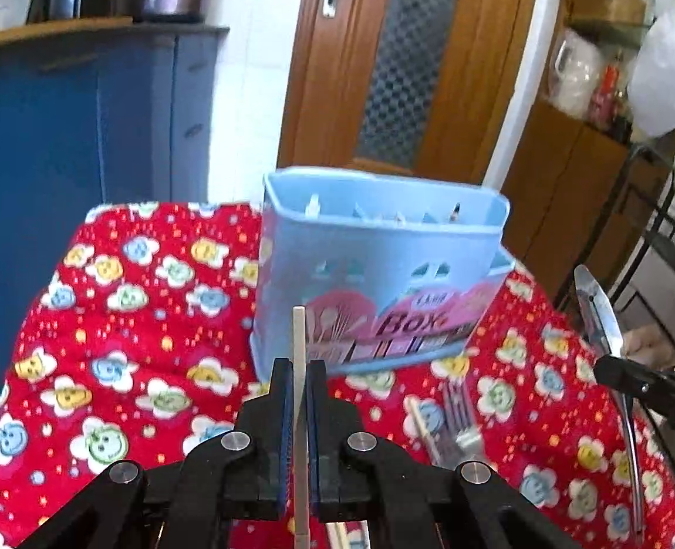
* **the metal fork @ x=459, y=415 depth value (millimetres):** 254
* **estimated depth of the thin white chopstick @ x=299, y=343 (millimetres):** 121
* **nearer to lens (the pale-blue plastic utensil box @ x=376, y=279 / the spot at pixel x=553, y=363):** pale-blue plastic utensil box @ x=376, y=279
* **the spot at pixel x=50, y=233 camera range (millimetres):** 502
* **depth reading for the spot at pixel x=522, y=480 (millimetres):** 215
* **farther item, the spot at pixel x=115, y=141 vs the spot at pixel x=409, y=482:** spot at pixel x=115, y=141
